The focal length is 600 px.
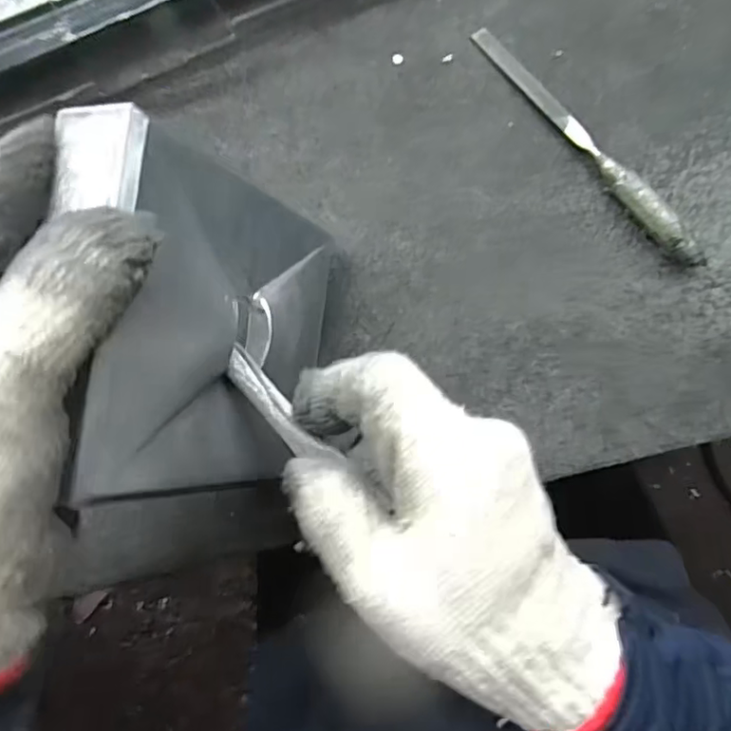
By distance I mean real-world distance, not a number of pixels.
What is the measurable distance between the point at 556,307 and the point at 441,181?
0.09 m

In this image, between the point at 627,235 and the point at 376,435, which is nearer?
the point at 376,435

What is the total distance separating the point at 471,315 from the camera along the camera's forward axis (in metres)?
0.32

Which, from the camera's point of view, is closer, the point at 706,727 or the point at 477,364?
the point at 706,727

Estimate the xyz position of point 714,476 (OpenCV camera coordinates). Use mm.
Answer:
(610, 193, 1003)

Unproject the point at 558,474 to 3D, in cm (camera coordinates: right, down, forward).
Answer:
(10.0, 5.6, 30.2)

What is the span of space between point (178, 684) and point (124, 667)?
0.316ft

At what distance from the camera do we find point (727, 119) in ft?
1.04

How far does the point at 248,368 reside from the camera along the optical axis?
24.6cm

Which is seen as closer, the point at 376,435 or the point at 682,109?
the point at 376,435

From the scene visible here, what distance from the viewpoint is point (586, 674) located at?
0.665ft

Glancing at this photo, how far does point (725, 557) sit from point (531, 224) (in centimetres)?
95.6

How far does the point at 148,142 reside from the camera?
0.668 feet

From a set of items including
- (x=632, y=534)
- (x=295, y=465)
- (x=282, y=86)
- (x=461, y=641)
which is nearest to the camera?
(x=461, y=641)

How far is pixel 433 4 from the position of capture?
1.142 ft

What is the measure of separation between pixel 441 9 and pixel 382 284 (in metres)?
0.17

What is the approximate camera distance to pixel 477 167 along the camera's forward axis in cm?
32.9

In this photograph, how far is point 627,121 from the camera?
324mm

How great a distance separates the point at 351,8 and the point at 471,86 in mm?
86

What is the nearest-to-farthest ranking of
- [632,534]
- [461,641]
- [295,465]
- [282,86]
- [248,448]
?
[461,641]
[295,465]
[248,448]
[282,86]
[632,534]

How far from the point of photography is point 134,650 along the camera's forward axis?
104.9 cm

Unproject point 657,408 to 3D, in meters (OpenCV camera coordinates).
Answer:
(0.152, 0.023, 0.301)

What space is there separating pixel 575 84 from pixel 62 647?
1.13 metres
